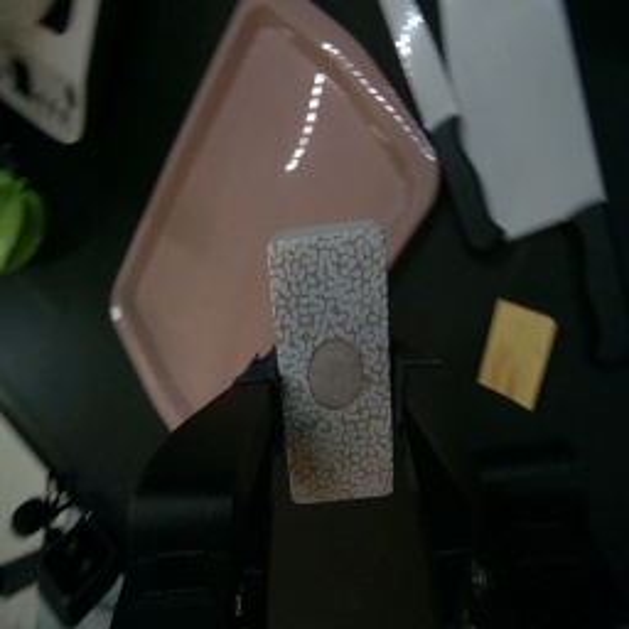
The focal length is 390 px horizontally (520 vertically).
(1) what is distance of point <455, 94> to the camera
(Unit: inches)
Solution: about 8 in
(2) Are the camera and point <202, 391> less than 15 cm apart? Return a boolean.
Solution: false
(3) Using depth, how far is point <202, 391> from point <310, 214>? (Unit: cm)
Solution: about 14 cm
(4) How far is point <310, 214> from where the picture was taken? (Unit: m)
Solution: about 0.25 m
